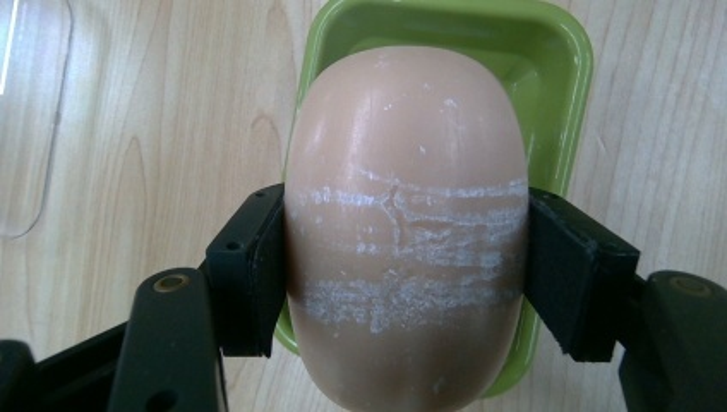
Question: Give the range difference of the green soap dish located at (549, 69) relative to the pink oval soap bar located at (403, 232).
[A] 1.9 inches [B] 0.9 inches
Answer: A

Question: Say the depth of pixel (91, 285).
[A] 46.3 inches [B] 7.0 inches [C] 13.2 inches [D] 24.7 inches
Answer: B

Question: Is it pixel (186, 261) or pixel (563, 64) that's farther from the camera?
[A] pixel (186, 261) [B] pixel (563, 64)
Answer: A

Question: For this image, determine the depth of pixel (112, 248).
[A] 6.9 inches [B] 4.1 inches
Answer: A

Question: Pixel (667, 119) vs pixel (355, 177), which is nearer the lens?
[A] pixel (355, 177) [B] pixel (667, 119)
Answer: A

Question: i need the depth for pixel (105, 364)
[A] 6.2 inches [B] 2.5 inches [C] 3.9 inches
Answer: B

